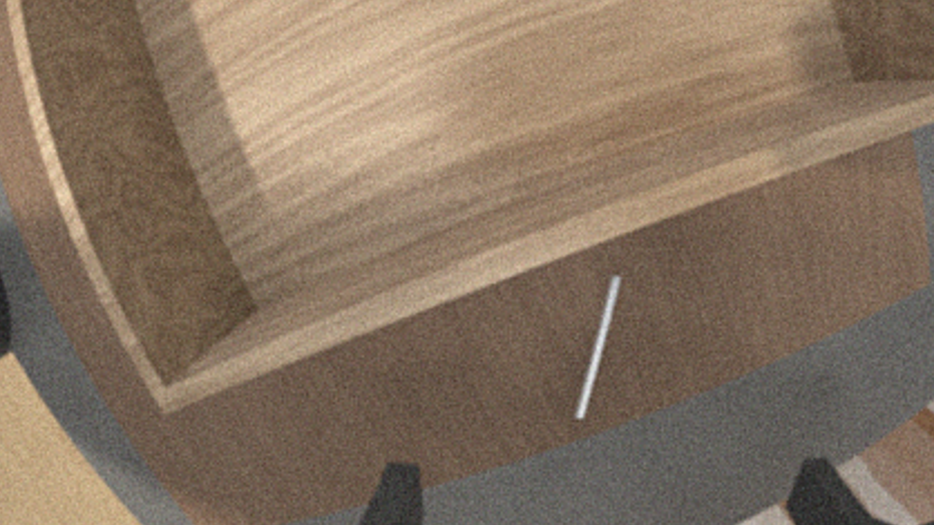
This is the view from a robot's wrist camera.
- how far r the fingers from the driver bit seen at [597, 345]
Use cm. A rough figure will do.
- About 8 centimetres from the driver bit seen at [597, 345].
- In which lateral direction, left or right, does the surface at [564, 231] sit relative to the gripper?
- Left for the surface at [564, 231].
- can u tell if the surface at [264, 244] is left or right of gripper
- Left, no doubt.
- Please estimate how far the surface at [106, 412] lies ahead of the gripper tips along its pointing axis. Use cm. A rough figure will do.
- Close to 8 centimetres.
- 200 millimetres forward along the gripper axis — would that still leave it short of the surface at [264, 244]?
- No
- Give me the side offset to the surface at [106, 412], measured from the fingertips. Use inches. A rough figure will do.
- 10 inches to the left to line up with the surface at [106, 412].
